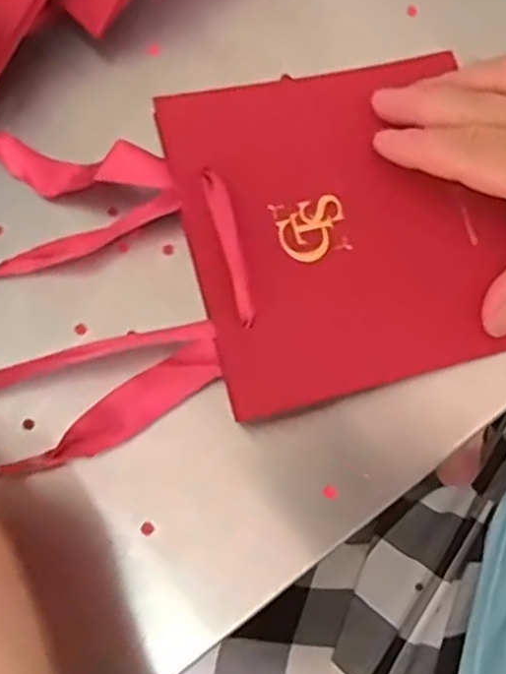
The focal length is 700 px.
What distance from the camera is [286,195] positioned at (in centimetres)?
29.7

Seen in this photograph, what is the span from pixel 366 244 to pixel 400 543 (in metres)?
0.260

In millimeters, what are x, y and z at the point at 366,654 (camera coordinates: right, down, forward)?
(72, 199, 430)

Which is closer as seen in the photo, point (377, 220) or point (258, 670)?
point (377, 220)

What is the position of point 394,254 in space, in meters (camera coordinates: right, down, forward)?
(0.061, -0.035, 0.295)

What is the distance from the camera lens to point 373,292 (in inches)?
11.40

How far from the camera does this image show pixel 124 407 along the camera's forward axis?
11.33 inches

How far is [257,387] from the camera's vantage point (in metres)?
0.275

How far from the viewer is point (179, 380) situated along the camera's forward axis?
0.286 metres

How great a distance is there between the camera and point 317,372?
0.277m

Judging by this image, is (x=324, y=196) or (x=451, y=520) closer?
(x=324, y=196)

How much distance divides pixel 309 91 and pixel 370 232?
0.070m

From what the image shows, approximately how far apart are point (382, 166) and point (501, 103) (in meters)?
0.054

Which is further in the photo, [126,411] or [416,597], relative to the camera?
[416,597]

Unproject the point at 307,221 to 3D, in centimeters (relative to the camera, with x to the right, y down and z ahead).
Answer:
(2.4, -4.9, 29.5)

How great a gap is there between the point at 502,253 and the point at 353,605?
265 mm

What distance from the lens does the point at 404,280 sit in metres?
0.292

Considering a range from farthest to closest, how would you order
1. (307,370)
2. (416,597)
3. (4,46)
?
(416,597)
(4,46)
(307,370)

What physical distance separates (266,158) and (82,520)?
195 mm

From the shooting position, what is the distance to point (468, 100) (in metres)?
0.283

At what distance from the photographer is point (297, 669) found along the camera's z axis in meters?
0.439

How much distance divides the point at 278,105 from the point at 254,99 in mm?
11

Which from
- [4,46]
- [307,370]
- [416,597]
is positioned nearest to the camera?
[307,370]
